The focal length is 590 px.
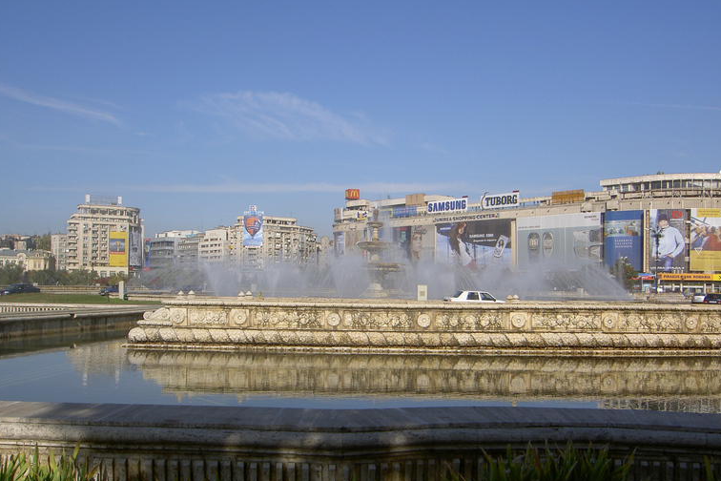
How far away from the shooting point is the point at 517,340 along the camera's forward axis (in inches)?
584

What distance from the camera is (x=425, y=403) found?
8.92 meters

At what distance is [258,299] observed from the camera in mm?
16289

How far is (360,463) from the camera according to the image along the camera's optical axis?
3.83 metres

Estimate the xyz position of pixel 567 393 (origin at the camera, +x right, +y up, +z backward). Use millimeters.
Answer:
(3593, -2655, -10157)

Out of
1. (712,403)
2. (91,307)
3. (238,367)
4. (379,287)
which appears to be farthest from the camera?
(379,287)

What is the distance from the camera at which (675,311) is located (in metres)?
15.5

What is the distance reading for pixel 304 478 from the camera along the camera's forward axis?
3.80 m

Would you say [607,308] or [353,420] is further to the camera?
[607,308]

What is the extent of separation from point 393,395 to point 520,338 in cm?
637

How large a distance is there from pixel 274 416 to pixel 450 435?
3.99 feet

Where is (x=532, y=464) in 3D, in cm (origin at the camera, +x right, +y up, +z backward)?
(98, -127, -334)

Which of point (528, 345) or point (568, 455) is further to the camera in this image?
point (528, 345)

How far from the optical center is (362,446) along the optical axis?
3.78m

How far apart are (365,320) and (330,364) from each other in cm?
235

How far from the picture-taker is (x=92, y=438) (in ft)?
12.7

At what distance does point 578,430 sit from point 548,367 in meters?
9.47

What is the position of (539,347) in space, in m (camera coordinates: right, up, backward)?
(4.52, -2.72, -14.81)

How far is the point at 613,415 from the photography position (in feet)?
14.0

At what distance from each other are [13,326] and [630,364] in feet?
52.9

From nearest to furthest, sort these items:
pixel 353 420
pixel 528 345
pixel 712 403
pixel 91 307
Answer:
1. pixel 353 420
2. pixel 712 403
3. pixel 528 345
4. pixel 91 307

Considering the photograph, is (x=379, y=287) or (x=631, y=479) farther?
(x=379, y=287)

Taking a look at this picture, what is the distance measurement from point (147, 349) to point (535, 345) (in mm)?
9871
